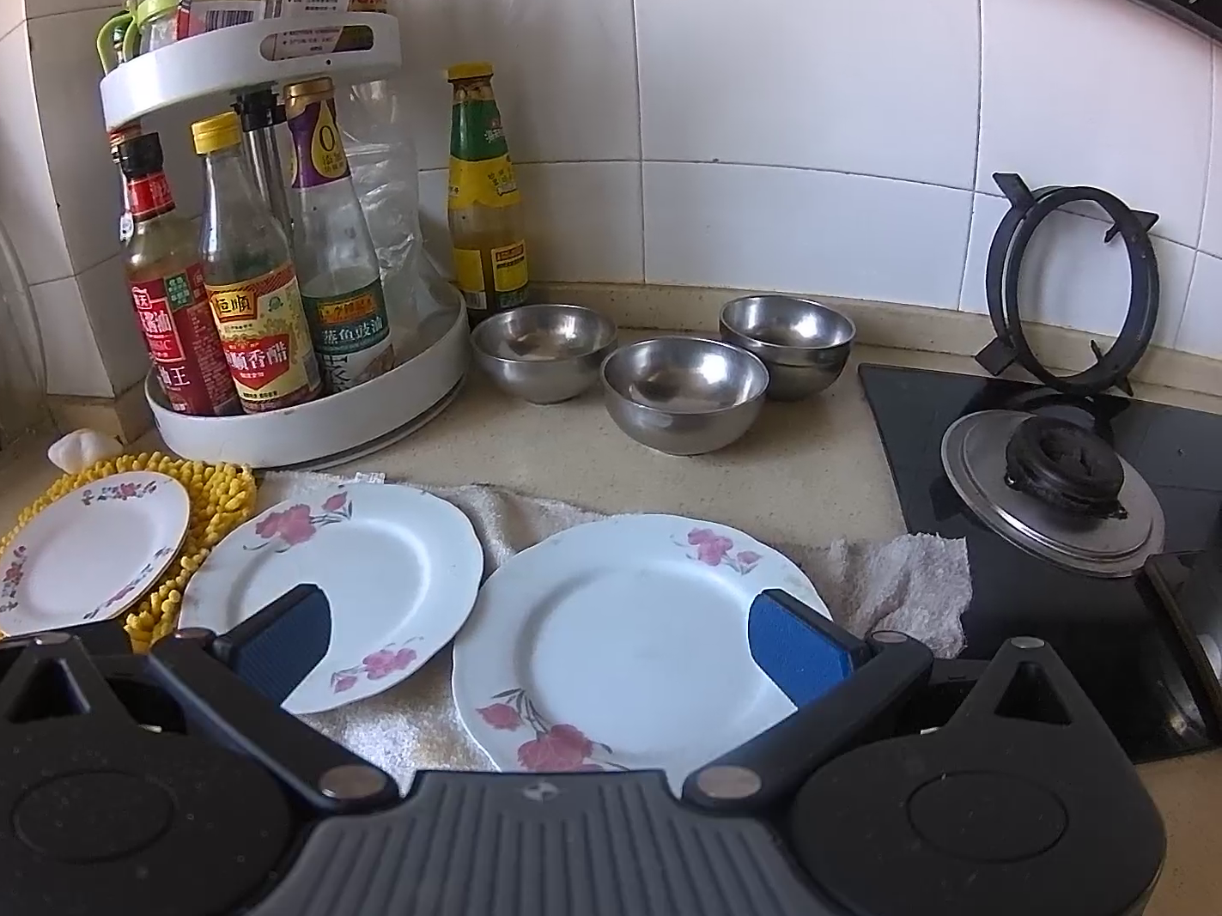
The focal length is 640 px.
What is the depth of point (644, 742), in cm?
24.4
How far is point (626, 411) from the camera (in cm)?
40.6
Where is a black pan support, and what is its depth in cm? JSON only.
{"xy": [1033, 206], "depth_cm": 40.8}
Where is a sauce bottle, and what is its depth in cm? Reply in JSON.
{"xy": [484, 229], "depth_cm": 54.0}
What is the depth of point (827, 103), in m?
0.473
